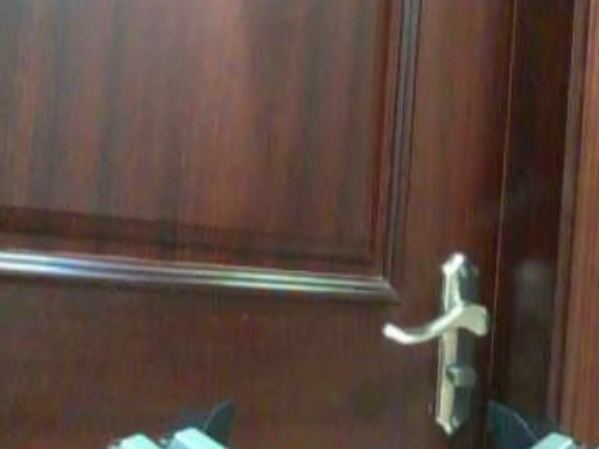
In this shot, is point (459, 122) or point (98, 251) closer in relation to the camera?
point (98, 251)

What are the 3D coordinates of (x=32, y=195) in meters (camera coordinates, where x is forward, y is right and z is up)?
(0.480, -0.230, 0.018)

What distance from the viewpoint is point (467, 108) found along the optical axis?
0.577 meters

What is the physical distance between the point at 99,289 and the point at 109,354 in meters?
0.045

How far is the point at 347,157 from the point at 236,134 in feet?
0.370

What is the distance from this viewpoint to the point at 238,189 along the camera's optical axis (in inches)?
20.56

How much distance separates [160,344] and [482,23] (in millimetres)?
419

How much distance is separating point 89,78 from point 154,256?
0.428 feet

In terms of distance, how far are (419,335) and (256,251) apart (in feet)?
0.562

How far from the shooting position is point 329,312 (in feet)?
1.790

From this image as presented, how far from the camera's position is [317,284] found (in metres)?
0.542

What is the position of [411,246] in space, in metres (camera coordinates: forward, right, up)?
(0.565, 0.120, -0.018)

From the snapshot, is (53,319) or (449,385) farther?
(449,385)

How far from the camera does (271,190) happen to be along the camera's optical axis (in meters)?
0.530

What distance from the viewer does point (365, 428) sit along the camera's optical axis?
0.557m

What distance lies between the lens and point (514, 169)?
564 mm

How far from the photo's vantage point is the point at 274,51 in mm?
527

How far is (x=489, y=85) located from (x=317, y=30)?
19.8 cm

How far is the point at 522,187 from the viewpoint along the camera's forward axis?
1.802 ft

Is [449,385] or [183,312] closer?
[183,312]

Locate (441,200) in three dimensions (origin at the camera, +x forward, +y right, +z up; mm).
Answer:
(572, 154, 19)
